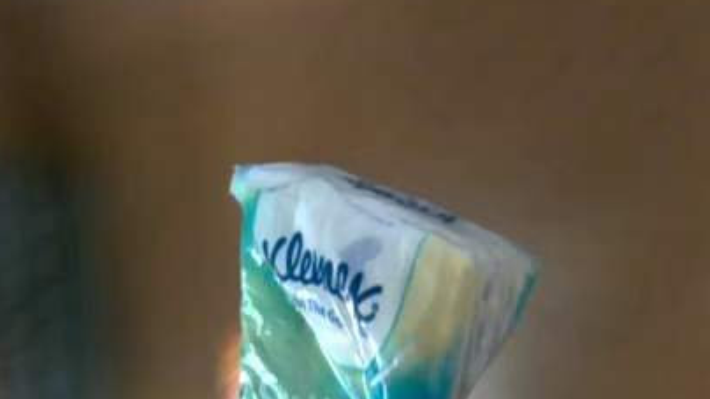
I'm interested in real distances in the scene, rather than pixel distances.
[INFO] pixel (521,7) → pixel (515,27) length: 0.006 meters.
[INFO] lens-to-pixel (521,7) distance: 0.171 meters.
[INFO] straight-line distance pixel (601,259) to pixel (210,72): 0.209 meters.
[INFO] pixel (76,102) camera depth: 0.406 meters.
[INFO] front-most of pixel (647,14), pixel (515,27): Pixel (647,14).
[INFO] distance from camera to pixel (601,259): 0.154 meters.
